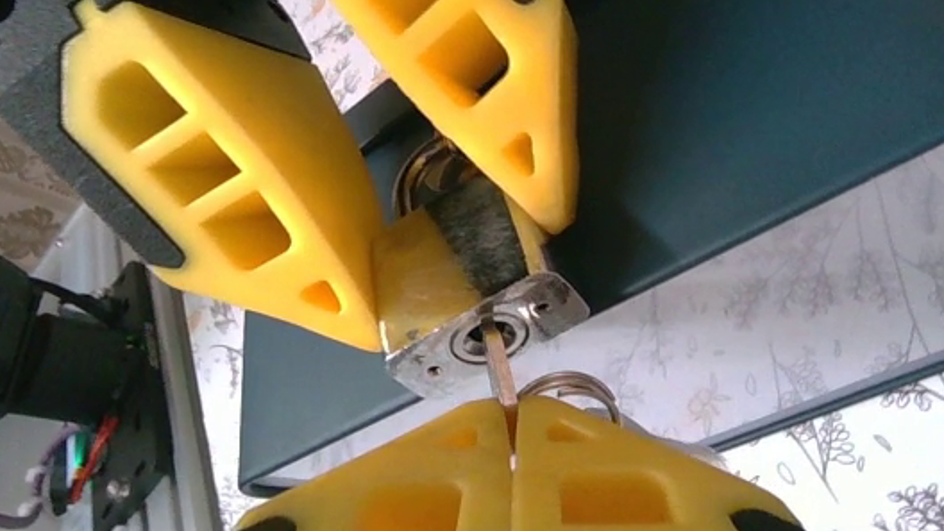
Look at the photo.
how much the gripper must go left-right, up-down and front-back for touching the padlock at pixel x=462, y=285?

left by 0.7 centimetres, up by 1.3 centimetres, forward by 1.5 centimetres

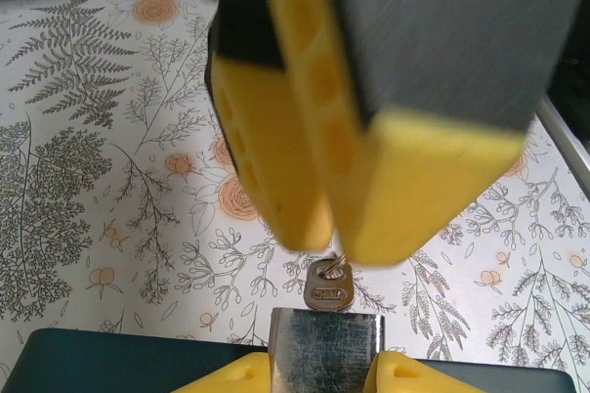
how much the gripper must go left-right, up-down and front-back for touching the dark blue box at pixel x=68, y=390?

left by 6.6 centimetres, down by 0.8 centimetres, forward by 0.1 centimetres

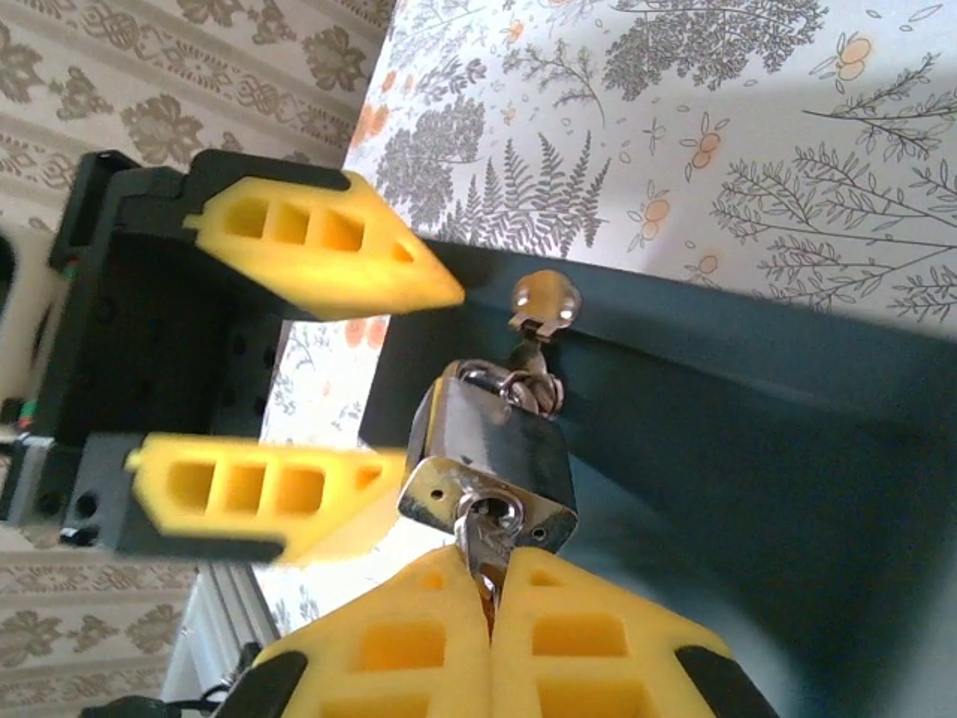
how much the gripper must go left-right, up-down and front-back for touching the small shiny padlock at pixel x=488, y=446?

left by 0.0 centimetres, up by 1.3 centimetres, forward by 1.9 centimetres

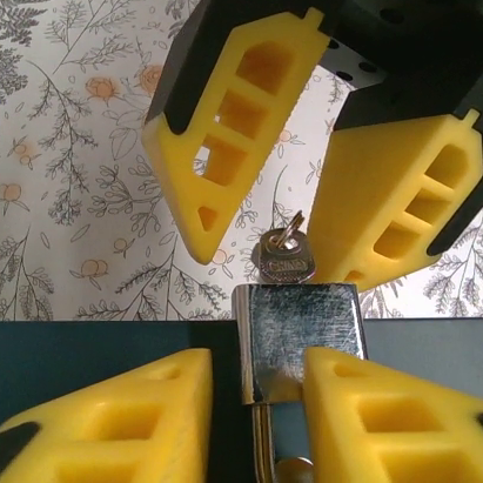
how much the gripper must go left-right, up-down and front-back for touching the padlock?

right by 0.9 centimetres, up by 0.4 centimetres, forward by 0.7 centimetres

